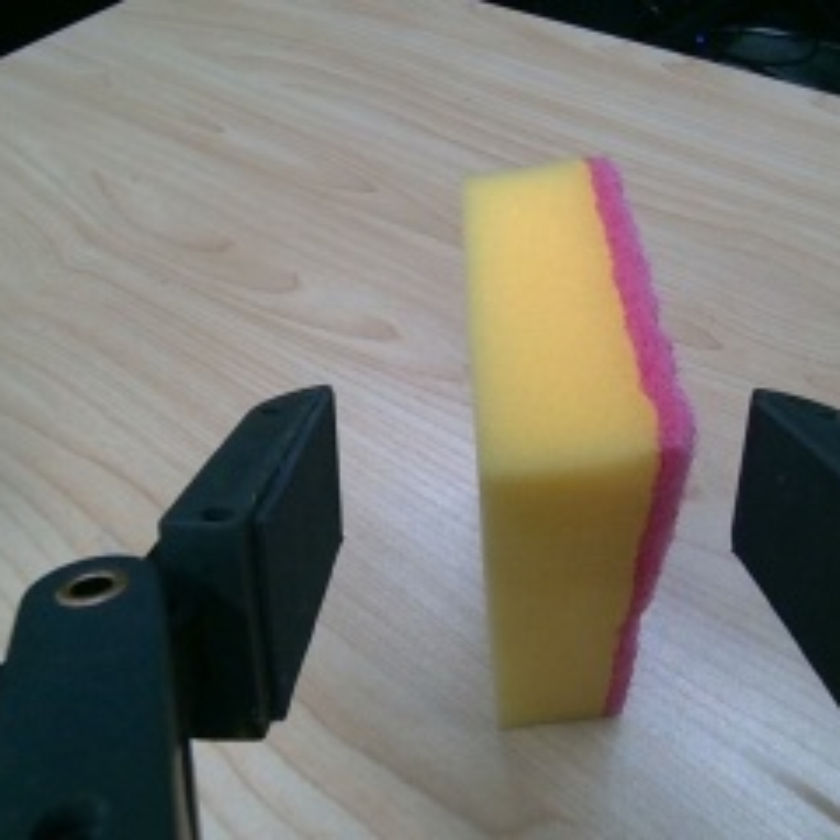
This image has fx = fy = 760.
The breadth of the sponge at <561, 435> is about three centimetres.
